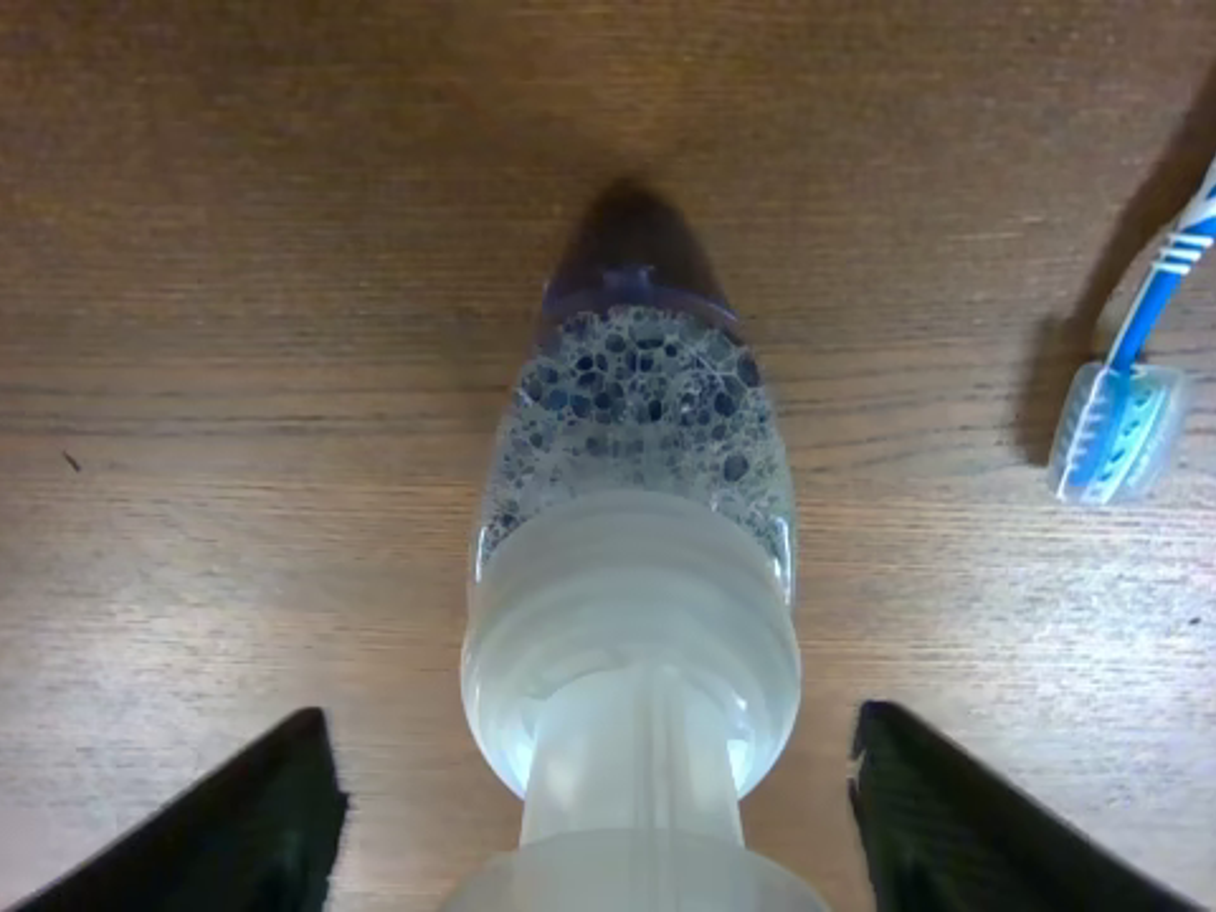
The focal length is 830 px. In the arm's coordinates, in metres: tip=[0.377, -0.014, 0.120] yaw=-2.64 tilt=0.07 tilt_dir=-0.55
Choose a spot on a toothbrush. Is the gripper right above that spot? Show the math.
Toothbrush: at (1186, 241)
Spot straight below the gripper: (621, 395)
Gap right in the picture: about 0.127 m
Gap up in the picture: about 0.043 m
Picture right, in the arm's axes = (cos(yaw), sin(yaw)) = (cos(-2.64), sin(-2.64)) = (-0.877, -0.481)
Picture up, in the arm's axes = (-sin(yaw), cos(yaw)) = (0.481, -0.877)
Move = gap right * picture right + gap up * picture up = 0.127 * (-0.877, -0.481) + 0.043 * (0.481, -0.877) = (-0.091, -0.099) m
New position = tip + move = (0.377, -0.014) + (-0.091, -0.099) = (0.286, -0.113) m
Distance to move = sqrt((-0.091)^2 + (-0.099)^2) = 0.134 m
Lined up (within 0.02 m)? 0.134 >= 0.02, so no
